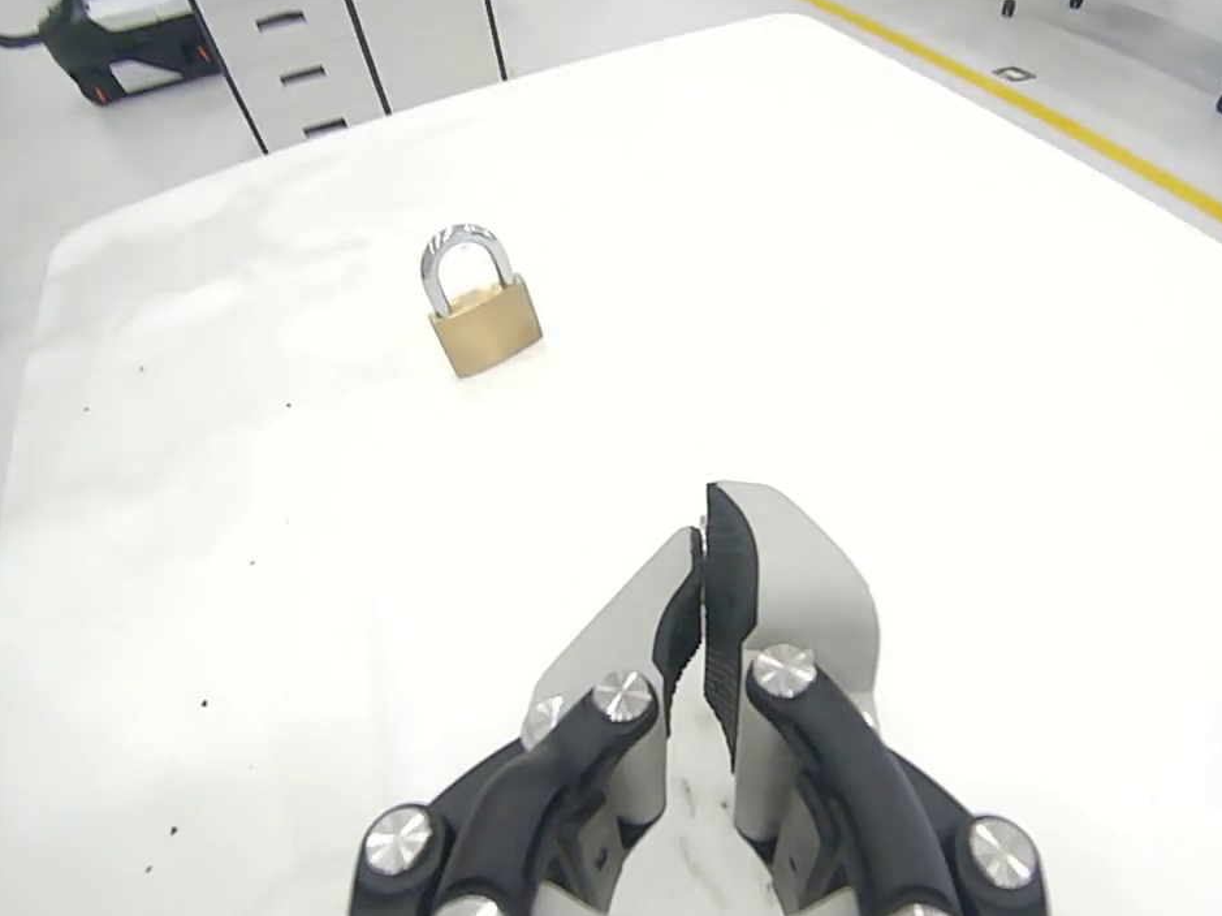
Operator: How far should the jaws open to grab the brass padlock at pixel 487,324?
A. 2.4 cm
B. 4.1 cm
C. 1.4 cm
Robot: B. 4.1 cm
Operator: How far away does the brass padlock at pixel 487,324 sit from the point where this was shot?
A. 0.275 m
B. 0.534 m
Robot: A. 0.275 m
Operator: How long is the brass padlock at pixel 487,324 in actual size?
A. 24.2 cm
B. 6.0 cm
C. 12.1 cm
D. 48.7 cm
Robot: B. 6.0 cm
